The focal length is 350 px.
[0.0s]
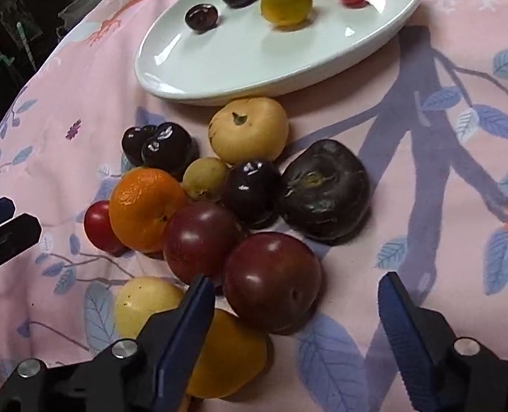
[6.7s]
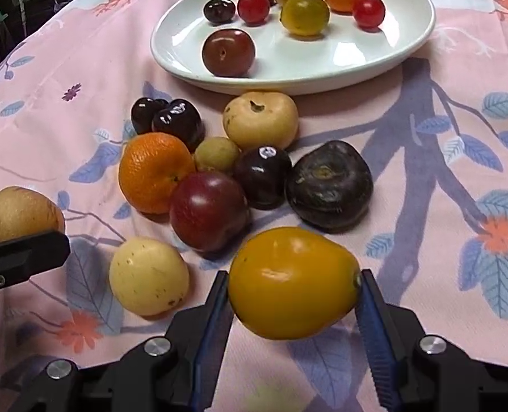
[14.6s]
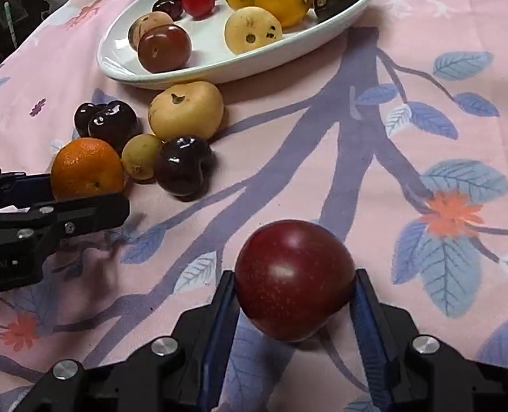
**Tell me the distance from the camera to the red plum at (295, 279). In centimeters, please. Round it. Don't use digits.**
Ten centimetres.

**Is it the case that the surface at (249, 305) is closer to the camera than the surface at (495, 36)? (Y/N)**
Y.

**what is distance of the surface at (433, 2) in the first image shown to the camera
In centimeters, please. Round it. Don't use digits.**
Twenty-two centimetres.

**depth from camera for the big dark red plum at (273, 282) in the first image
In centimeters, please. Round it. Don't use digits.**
Thirteen centimetres.

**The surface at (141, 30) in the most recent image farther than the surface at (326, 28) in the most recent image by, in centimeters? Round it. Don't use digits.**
Six centimetres.

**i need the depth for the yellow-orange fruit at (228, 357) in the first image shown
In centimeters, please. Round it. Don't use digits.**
Twelve centimetres.

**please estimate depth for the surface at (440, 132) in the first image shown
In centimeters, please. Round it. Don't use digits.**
Sixteen centimetres.

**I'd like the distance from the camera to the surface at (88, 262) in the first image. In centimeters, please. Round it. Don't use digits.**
Twenty-two centimetres.

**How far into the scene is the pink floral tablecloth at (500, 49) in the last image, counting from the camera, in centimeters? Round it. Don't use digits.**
Seventeen centimetres.

